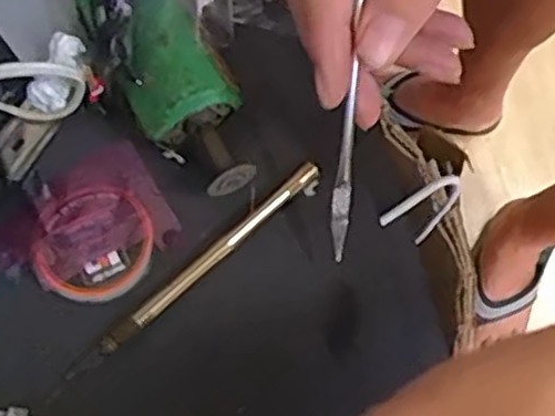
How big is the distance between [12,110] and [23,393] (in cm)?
12.3

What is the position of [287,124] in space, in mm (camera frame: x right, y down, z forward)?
(4, -37, 330)

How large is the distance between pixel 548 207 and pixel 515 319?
201mm

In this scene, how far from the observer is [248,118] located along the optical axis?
1.076ft

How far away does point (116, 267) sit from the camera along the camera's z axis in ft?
0.992

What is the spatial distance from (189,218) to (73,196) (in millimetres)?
49

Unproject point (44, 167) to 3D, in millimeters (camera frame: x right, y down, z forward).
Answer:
(-101, -18, 323)

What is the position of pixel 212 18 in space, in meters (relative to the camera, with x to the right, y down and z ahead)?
(-0.025, -0.073, 0.289)

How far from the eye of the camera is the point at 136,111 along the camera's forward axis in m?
0.309

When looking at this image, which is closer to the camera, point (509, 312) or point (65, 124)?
point (65, 124)

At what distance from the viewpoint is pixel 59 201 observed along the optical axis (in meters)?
0.312

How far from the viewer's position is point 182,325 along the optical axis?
1.005 ft

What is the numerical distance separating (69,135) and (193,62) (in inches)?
2.68

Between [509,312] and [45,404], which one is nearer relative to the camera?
[45,404]

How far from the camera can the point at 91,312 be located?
30.4 cm

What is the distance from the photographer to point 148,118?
30.5 centimetres

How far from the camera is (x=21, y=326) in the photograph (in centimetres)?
30.2

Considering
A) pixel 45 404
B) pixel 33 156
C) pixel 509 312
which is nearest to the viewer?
pixel 45 404

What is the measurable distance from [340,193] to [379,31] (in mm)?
64

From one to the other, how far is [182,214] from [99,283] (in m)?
0.045

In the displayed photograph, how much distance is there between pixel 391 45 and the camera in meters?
0.261

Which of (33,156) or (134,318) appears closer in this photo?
(134,318)

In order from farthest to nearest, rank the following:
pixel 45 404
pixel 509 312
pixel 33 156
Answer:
1. pixel 509 312
2. pixel 33 156
3. pixel 45 404
